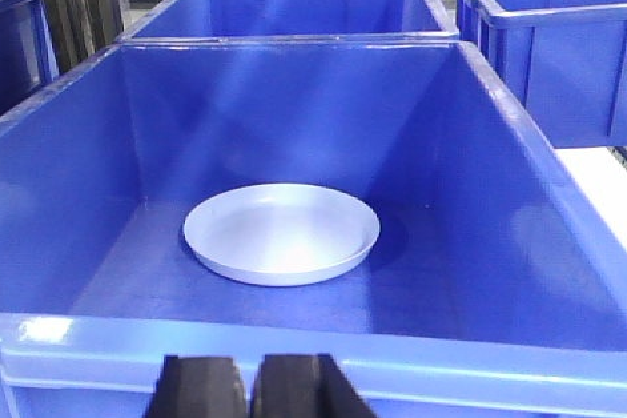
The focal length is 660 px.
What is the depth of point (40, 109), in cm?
48.0
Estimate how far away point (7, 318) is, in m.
0.250
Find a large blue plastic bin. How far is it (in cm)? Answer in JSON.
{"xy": [573, 35], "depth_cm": 73.9}
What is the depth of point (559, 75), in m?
0.764
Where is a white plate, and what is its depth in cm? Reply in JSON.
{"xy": [284, 234], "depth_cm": 62.7}
